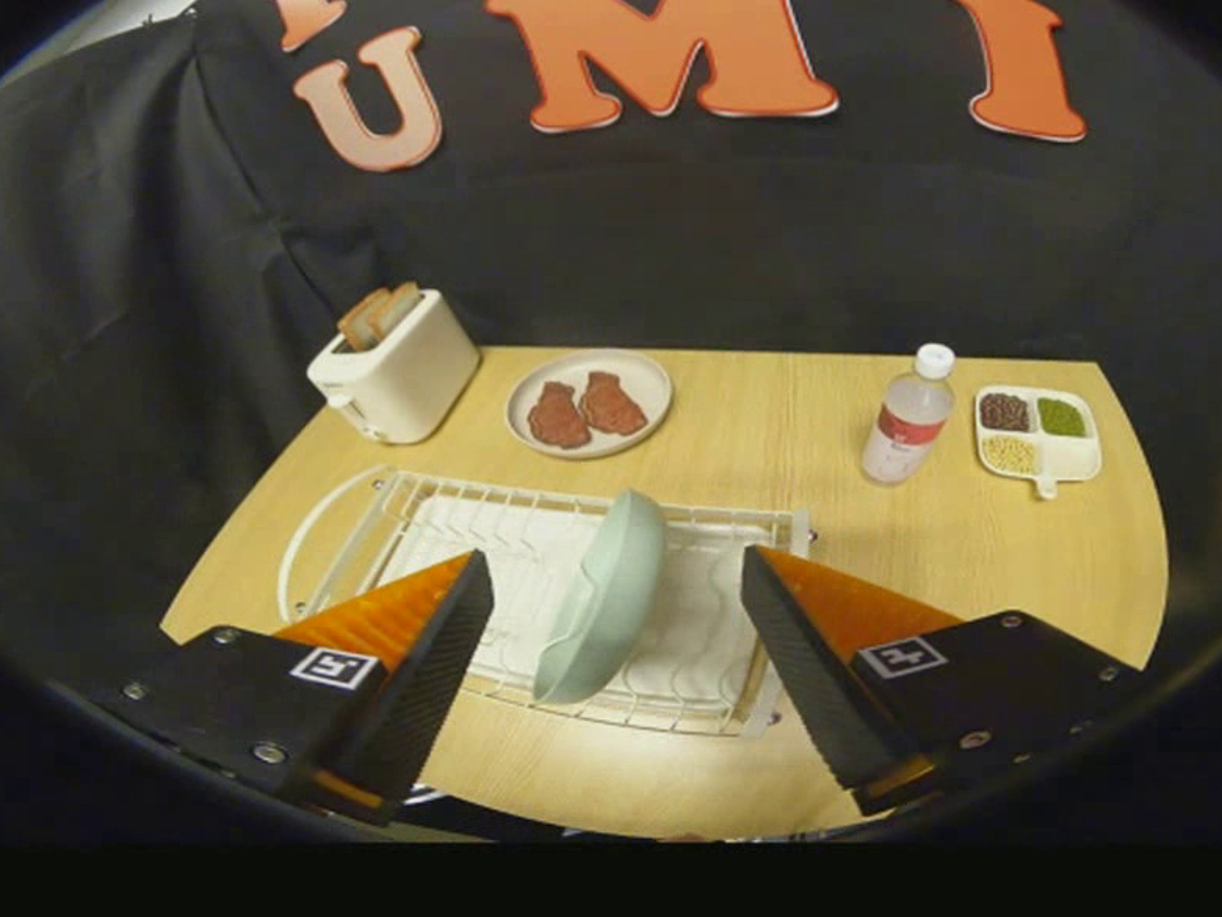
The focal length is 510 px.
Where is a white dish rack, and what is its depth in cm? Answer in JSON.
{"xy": [696, 682], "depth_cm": 32.5}
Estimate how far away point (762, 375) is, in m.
0.569
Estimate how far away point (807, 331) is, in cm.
58.5
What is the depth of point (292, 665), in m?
0.070
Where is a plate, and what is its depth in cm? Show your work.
Location: (647, 384)
Edge pixels: (506, 418), (671, 390)
Apparent size = √((671 − 506)² + (418 − 390)²) = 167 px
True size ≈ 19.5 cm
Depth = focal length × true size ÷ apparent size = 510 × 19.5 ÷ 167 = 59.6 cm
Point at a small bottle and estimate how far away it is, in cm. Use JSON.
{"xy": [918, 400], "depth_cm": 33.1}
